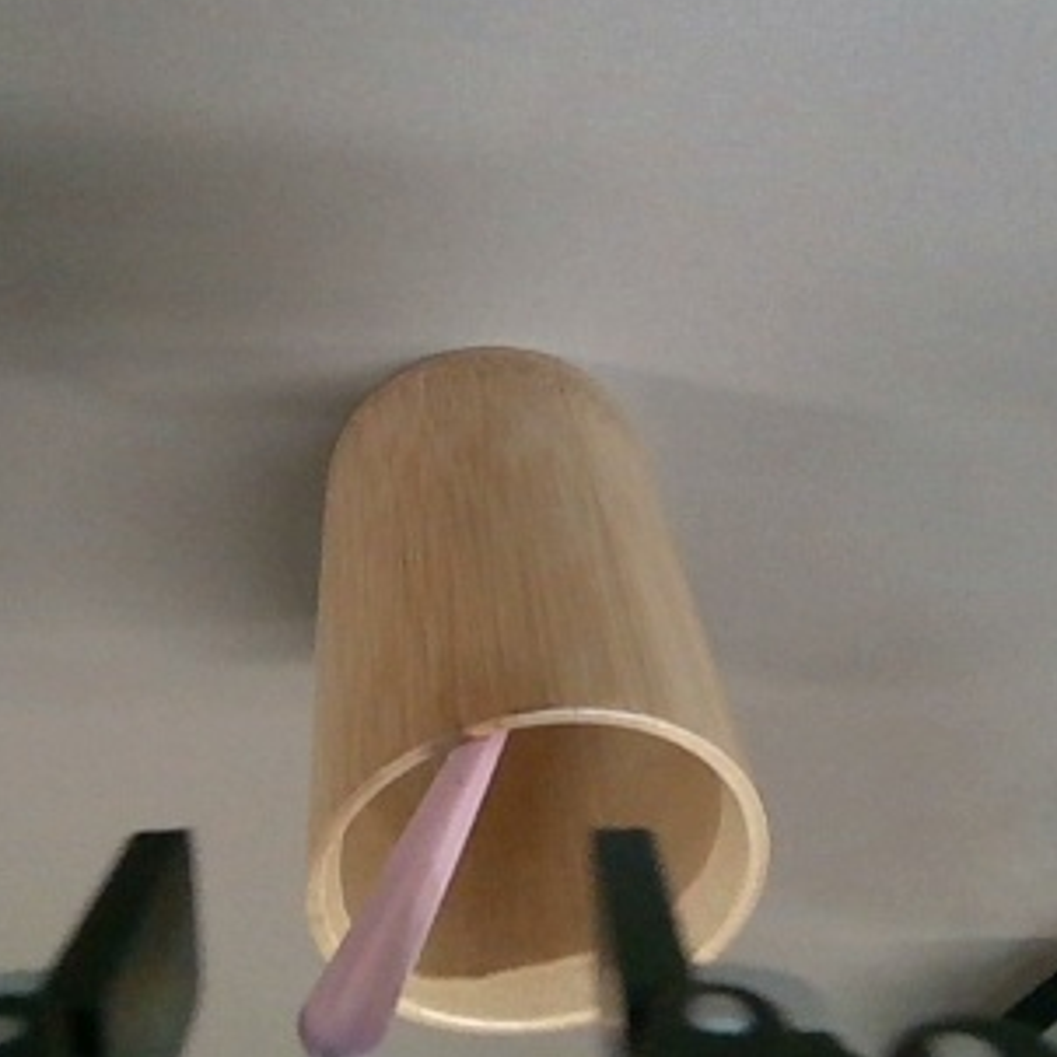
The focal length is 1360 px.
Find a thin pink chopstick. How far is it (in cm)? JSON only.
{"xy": [348, 1013], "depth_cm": 13.9}
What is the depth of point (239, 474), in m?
0.334
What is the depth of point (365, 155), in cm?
29.7
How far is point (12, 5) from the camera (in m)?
0.276
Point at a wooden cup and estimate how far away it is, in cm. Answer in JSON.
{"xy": [502, 586], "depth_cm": 24.5}
